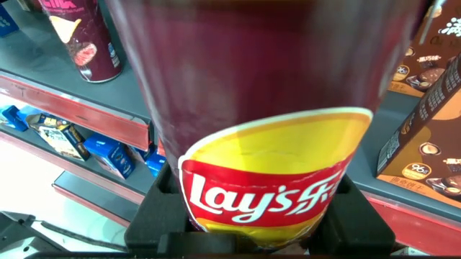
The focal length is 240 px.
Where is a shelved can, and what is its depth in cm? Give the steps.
Location: (78, 37)
Endpoints: (66, 45), (104, 23)
Size in the image = sqrt((104 - 66)**2 + (45 - 23)**2) = 44 px
Physical size ~ 6.0 cm
Depth = focal length * physical size / size in the image = 240 * 6.0 / 44 = 32.7 cm
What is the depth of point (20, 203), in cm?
116.7
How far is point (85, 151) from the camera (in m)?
0.736
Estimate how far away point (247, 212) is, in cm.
6.4
